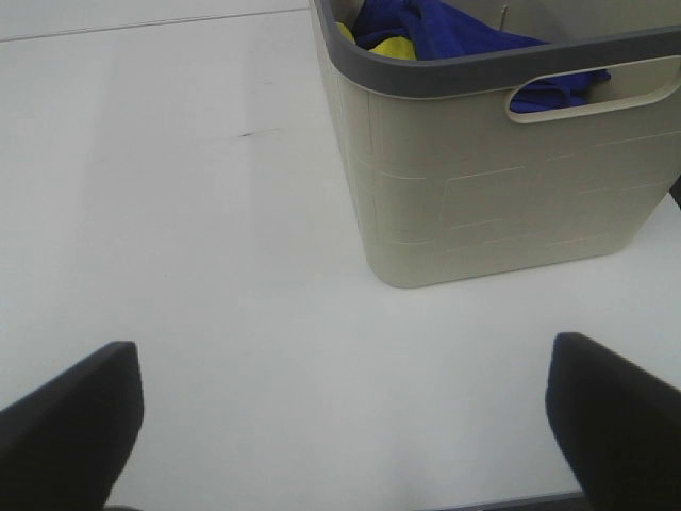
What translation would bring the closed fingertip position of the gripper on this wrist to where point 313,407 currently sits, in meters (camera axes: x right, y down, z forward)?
(-0.019, 0.085, 0.246)

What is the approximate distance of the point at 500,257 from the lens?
0.395 metres

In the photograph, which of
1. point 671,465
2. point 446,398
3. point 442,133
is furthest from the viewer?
point 446,398

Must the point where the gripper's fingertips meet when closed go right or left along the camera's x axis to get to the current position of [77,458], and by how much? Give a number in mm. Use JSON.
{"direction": "left", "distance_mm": 46}

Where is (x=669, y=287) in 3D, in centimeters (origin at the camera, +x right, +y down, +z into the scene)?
(25.0, 3.9, 40.9)

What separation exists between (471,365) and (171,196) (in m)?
0.306

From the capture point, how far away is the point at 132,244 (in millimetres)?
465

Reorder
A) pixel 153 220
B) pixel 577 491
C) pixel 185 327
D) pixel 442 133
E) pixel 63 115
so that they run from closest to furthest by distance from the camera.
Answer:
1. pixel 442 133
2. pixel 577 491
3. pixel 185 327
4. pixel 153 220
5. pixel 63 115

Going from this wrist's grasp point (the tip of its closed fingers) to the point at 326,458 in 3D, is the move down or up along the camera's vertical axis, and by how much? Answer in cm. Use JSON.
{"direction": "down", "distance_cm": 11.1}

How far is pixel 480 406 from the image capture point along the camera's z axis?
0.361 metres

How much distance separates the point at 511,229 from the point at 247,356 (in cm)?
20.9

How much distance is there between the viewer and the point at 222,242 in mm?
461

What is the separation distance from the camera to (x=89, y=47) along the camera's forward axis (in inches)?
26.16

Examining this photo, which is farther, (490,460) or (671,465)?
(490,460)

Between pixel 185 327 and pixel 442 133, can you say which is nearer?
pixel 442 133

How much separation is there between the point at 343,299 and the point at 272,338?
0.202 feet

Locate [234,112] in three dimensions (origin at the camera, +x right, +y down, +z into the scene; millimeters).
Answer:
(-113, -134, 571)

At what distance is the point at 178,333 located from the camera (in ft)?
1.339

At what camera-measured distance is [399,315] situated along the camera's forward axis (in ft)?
1.334

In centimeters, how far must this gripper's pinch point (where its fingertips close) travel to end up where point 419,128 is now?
17.4

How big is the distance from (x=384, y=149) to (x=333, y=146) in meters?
0.247

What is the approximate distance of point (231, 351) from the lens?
1.298 ft

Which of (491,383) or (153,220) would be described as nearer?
(491,383)

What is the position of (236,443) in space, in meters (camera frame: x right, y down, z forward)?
(-0.069, 0.136, 0.354)

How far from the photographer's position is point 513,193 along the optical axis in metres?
0.325

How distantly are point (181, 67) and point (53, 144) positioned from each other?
0.167m

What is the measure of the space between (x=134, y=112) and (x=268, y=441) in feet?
1.290
